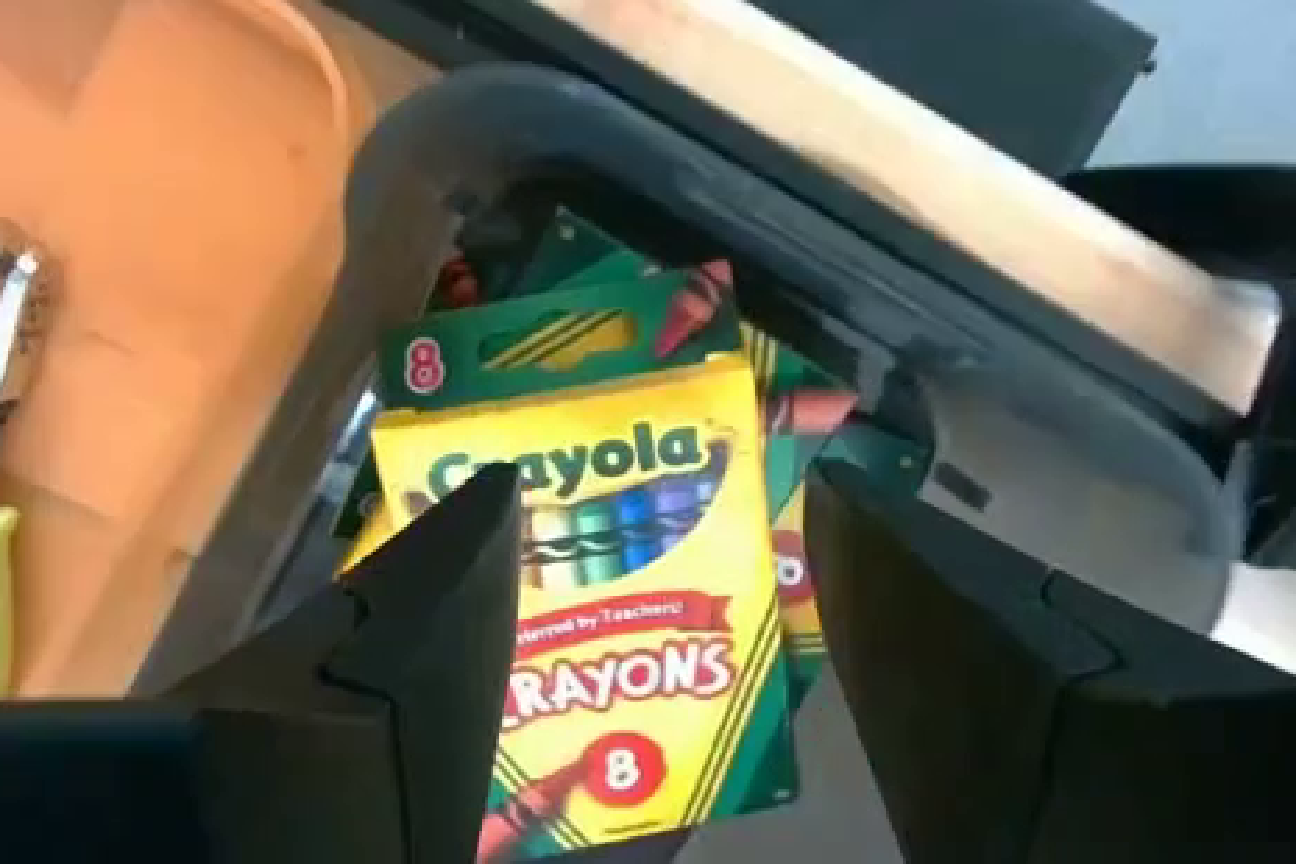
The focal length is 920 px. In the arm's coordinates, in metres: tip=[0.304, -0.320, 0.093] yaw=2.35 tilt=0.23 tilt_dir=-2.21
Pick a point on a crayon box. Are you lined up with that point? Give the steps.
Crayon box: at (583, 380)
Where the gripper would land: (668, 425)
Gap right in the picture ≈ -0.016 m
Gap up in the picture ≈ 0.007 m
Picture right, in the arm's axes = (cos(yaw), sin(yaw)) = (cos(2.35), sin(2.35)) = (-0.703, 0.711)
Picture up, in the arm's axes = (-sin(yaw), cos(yaw)) = (-0.711, -0.703)
Move = gap right × picture right + gap up × picture up = -0.016 × (-0.703, 0.711) + 0.007 × (-0.711, -0.703) = (0.006, -0.016) m
New position = tip + move = (0.304, -0.320) + (0.006, -0.016) = (0.310, -0.336) m
Length of the move = √(0.006² + (-0.016)²) = 0.017 m
Lined up (within 0.02 m)? 0.017 < 0.02, so yes
